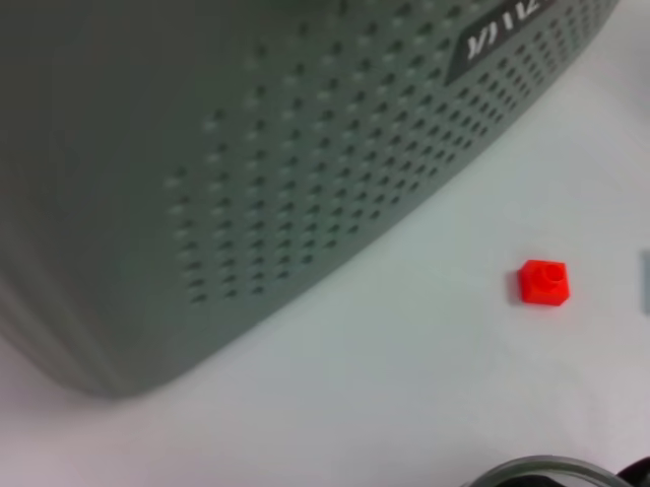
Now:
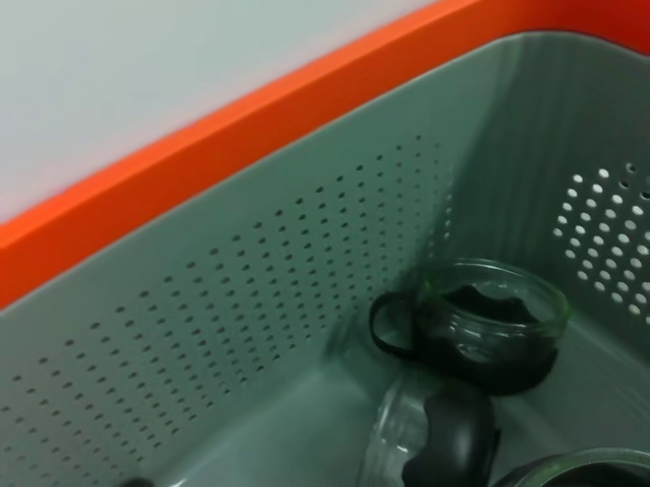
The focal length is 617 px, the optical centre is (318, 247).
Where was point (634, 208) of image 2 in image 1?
out of view
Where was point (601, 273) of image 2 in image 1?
out of view
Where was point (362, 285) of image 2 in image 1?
out of view
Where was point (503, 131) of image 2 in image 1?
out of view
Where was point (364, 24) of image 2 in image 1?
out of view
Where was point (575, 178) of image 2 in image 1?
out of view
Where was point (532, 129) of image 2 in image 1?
out of view
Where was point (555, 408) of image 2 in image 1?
out of view
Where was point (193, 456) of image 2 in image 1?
out of view
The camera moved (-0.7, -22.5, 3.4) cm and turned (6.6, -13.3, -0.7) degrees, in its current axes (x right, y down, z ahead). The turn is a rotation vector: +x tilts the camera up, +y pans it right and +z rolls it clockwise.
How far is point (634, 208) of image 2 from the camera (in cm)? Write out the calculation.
Match in image 1: out of view, so can't triangulate
Estimated depth: about 27.5 cm
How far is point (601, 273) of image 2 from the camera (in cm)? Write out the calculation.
Match in image 1: out of view, so can't triangulate
Estimated depth: about 31.4 cm
